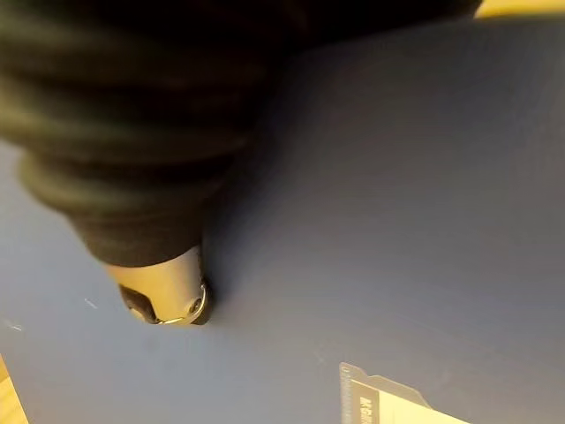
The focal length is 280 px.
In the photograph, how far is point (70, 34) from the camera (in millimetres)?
83

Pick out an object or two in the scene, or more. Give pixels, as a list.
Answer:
- blue folder (397, 176)
- pale label (387, 402)

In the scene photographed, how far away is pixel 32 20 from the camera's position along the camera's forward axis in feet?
0.27
